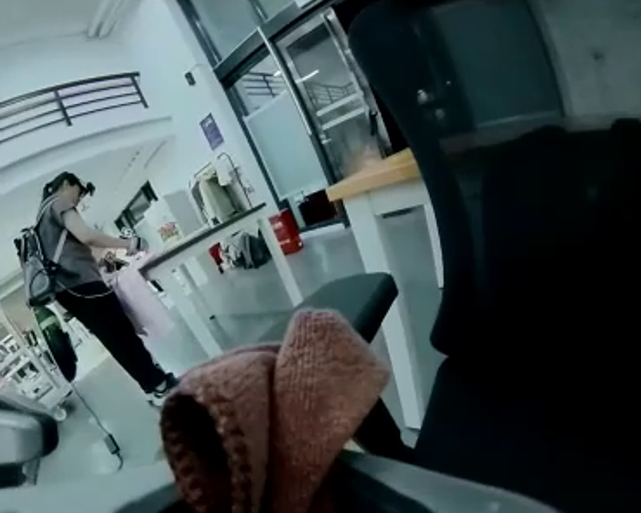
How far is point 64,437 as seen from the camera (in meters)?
1.113

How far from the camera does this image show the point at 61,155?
7.340 ft

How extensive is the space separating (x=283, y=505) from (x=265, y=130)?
148.61 inches

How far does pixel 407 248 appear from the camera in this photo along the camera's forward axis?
207.8 cm

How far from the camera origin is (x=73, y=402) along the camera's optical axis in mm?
1577

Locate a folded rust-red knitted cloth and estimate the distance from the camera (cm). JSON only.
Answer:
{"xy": [276, 390], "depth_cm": 7.3}

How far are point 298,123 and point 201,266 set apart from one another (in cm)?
251.7

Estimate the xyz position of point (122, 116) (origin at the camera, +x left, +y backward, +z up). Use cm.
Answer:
(250.4, -285.2, 200.8)

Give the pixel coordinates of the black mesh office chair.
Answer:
(593, 267)

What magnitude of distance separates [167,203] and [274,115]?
6.596 ft

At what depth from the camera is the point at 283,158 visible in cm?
342.0

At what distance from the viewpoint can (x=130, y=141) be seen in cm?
299.2

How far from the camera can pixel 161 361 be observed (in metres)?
1.787

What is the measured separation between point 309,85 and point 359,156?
3.246 feet

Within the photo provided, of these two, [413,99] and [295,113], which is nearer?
[413,99]

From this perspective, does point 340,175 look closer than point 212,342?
No

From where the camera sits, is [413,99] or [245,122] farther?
[245,122]

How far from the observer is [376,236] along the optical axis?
0.509 meters

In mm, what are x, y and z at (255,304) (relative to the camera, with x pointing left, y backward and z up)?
(556, -2187, -401)
